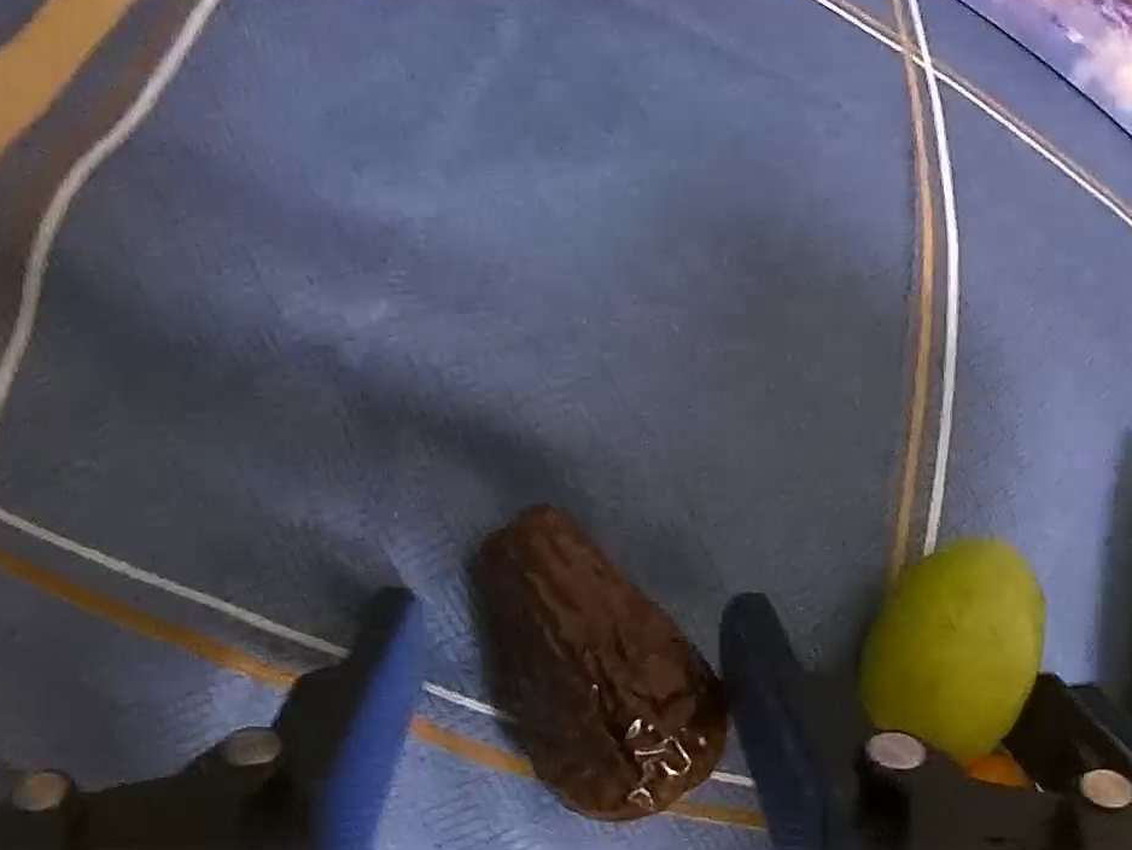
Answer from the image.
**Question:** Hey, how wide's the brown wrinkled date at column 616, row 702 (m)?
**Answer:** 0.029 meters

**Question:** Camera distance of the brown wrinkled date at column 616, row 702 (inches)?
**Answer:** 4.1 inches

